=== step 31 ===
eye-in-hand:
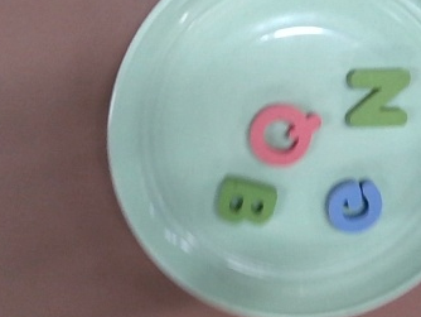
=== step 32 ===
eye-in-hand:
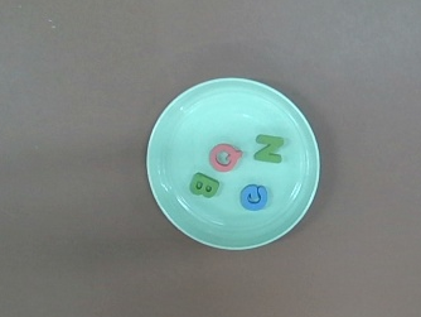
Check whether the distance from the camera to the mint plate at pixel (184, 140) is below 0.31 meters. No.
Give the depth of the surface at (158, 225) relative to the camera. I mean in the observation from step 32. 0.614 meters.
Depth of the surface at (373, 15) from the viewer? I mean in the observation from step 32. 0.535 meters.
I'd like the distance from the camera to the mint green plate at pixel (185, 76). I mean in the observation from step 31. 0.257 meters.
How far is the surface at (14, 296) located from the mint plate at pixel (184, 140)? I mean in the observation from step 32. 0.313 meters.
